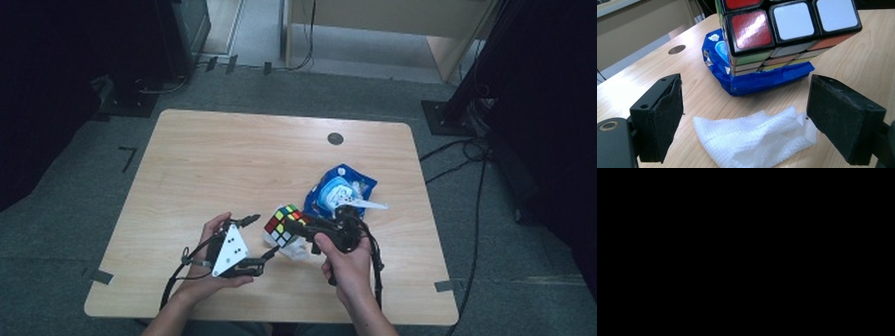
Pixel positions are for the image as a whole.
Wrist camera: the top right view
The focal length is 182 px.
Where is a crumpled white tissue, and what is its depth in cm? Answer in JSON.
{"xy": [755, 138], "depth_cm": 17.0}
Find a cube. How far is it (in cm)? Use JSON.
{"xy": [784, 20], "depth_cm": 9.2}
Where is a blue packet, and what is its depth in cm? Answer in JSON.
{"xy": [767, 80], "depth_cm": 23.8}
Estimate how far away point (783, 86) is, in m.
0.265
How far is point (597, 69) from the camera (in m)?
1.344
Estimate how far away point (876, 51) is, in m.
0.274
